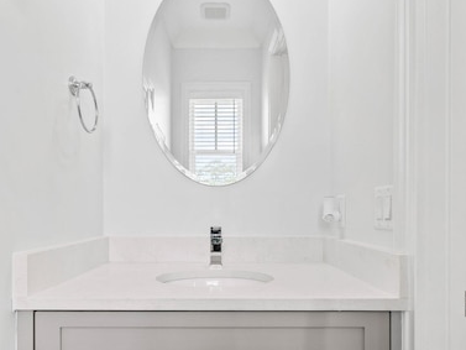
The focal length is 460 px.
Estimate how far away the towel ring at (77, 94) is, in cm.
142.6
